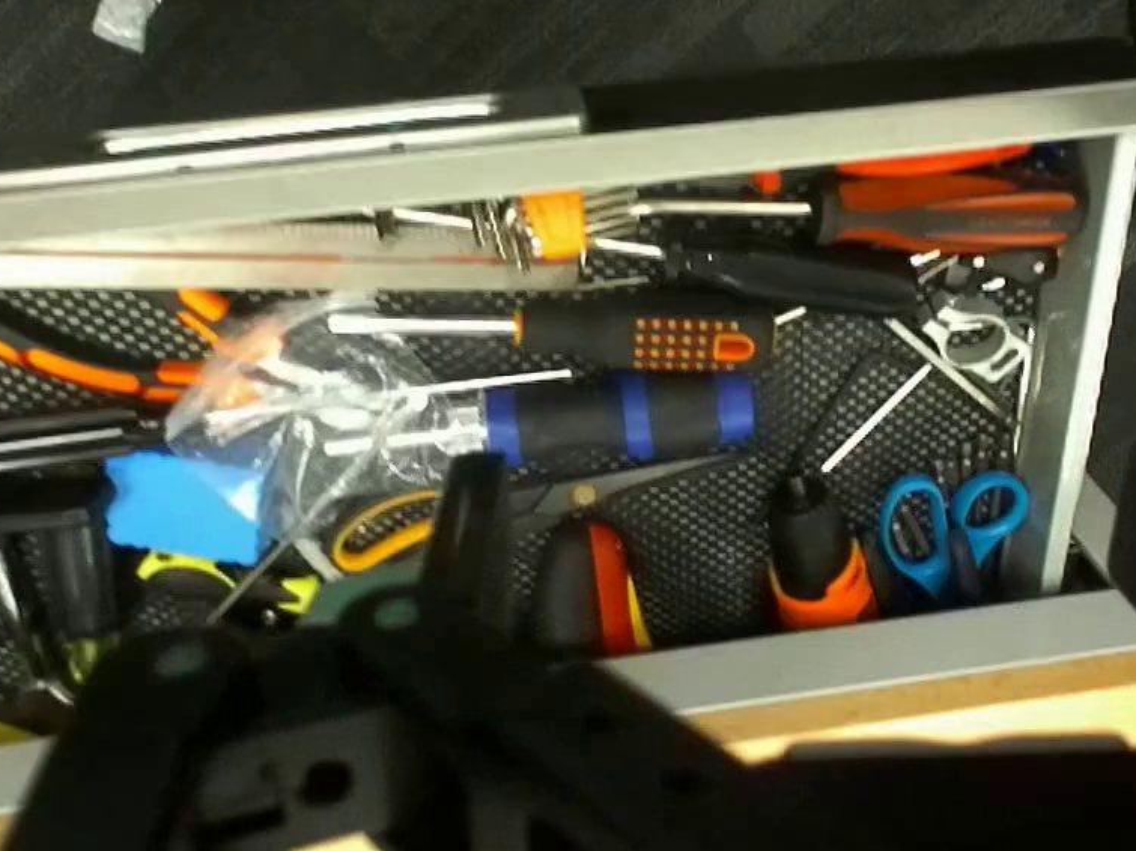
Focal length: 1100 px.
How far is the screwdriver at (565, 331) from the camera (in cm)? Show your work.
Physical size ≈ 16.8 cm
Endpoints: (331, 331), (772, 331)
Size in the image = 772 - 331 = 441 px
Distance = focal length · physical size / size in the image = 1100 · 16.8 / 441 = 41.9 cm
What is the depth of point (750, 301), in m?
0.432
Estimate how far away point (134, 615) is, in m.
0.474
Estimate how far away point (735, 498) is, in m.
0.506
